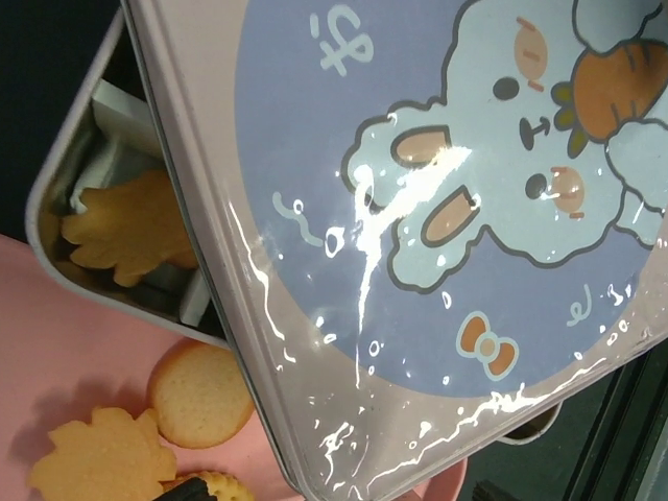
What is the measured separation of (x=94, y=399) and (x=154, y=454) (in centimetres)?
2.8

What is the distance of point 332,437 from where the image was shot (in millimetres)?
119

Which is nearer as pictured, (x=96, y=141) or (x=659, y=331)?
(x=96, y=141)

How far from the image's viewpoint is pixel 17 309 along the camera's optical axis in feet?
0.47

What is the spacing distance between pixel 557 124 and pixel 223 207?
4.30 inches

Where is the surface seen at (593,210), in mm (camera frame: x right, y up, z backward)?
(89, 14, -153)

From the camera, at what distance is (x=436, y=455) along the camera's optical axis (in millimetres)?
133

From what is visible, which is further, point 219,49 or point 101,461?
point 101,461

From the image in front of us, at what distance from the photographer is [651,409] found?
0.914 feet

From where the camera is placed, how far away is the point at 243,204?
0.11 meters

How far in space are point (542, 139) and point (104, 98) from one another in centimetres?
12.5

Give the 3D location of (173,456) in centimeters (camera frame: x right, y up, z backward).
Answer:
(-5.5, -7.1, -15.6)

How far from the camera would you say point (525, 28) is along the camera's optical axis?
0.14 meters

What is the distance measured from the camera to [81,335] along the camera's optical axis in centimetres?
15.2

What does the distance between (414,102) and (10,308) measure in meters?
0.14

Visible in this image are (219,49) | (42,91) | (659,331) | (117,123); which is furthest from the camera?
(659,331)

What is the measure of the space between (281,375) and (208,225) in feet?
0.13

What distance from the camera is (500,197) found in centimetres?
13.9

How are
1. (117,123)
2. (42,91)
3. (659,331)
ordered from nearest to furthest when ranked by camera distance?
(117,123)
(42,91)
(659,331)

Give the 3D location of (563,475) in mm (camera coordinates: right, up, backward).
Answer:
(131, -129, -255)

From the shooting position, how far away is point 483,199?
0.14 meters

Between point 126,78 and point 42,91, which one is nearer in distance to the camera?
point 126,78

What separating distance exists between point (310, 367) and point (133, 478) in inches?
3.34
